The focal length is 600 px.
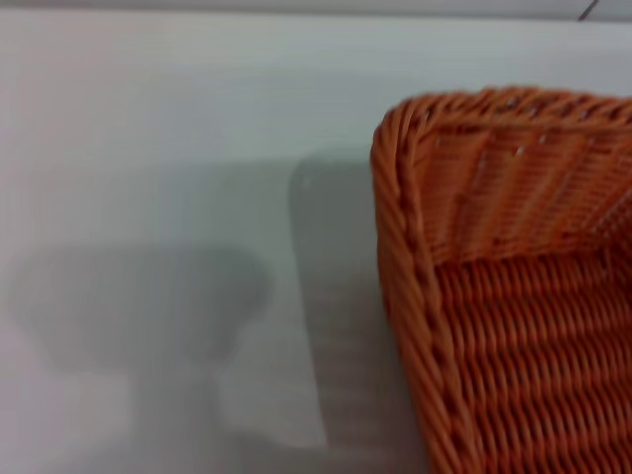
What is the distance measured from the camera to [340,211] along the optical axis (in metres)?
0.356

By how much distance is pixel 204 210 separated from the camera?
33.7 centimetres

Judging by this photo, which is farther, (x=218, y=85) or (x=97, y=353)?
(x=218, y=85)

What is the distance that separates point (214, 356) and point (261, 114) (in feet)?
0.508

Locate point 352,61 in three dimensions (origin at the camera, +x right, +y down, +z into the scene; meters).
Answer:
(0.029, -0.120, 0.407)

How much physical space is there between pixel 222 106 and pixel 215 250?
0.097 meters

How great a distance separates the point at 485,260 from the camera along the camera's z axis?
34.4cm

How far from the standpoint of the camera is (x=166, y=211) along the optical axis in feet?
1.089

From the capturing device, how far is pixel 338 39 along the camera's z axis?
41.0 centimetres

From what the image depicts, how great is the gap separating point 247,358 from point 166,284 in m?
0.057

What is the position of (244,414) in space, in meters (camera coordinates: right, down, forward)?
(-0.031, 0.085, 0.293)

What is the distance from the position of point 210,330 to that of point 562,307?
19.4cm

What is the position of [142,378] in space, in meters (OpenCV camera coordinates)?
(-0.080, 0.067, 0.289)

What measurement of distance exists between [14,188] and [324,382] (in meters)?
0.192

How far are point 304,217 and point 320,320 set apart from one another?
62mm

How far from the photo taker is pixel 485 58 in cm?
41.4

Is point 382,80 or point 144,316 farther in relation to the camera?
point 382,80

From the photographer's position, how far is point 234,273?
325 millimetres

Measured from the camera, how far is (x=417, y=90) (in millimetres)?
398

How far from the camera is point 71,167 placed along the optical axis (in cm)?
33.1
